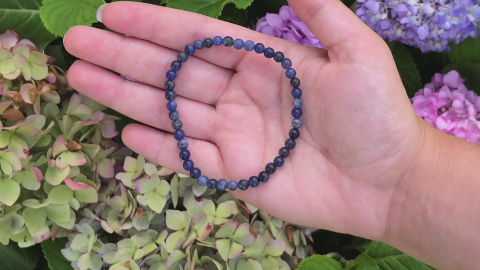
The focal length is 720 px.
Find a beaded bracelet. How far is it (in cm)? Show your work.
Location: (179, 123)
Opposite edges: (228, 36), (236, 188)
Span in pixels = √((236 - 228)² + (188 - 36)²) = 152 px
Real span ≈ 7.0 cm
Distance = focal length · real span / span in pixels = 720 · 7.0 / 152 = 33.2 cm
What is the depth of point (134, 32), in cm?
33.0
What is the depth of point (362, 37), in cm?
31.0
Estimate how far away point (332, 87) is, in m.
0.318
